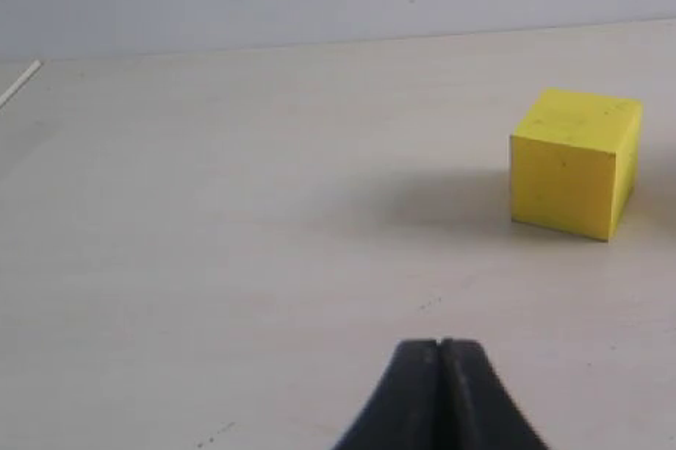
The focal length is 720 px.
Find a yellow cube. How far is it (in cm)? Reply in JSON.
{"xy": [573, 162], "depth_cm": 38.9}
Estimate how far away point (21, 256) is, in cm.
43.6
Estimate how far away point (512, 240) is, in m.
0.42
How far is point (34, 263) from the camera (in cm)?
42.8
